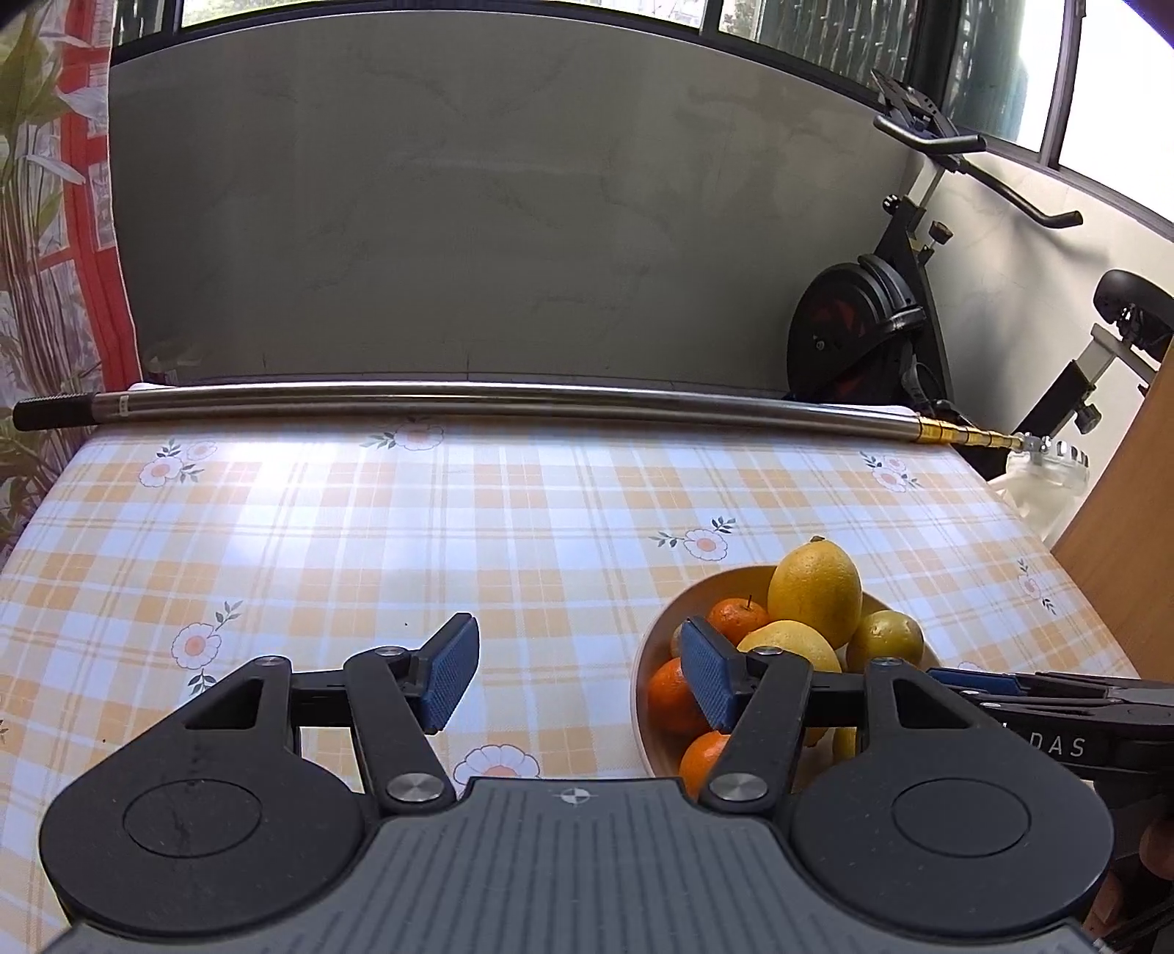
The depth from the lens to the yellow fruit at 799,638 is 9 inches.
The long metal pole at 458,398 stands 1 inch high.
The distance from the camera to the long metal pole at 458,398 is 17 inches.
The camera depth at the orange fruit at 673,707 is 9 inches.
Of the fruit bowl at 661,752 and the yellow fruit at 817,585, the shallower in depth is the fruit bowl.
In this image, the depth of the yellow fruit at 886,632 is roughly 10 inches.
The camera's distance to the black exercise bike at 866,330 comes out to 44 inches.
